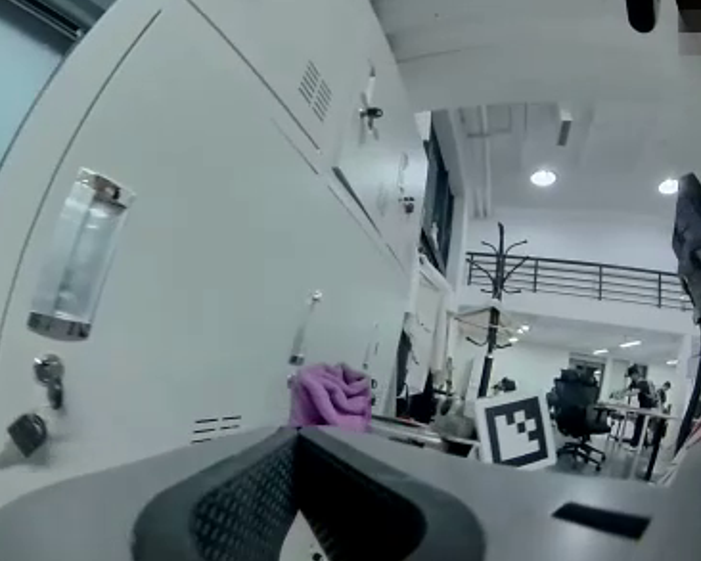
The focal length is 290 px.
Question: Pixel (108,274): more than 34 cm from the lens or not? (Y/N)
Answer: N

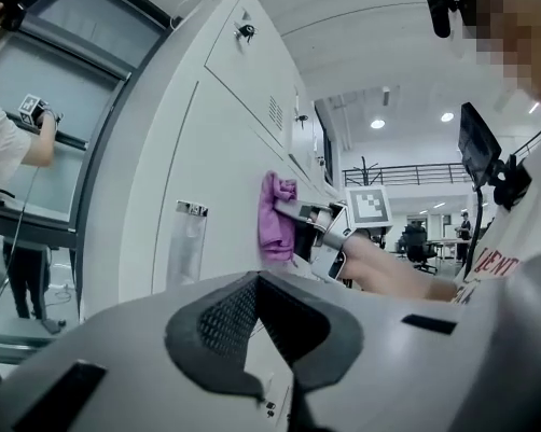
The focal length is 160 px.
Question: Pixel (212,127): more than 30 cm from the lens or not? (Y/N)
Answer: N

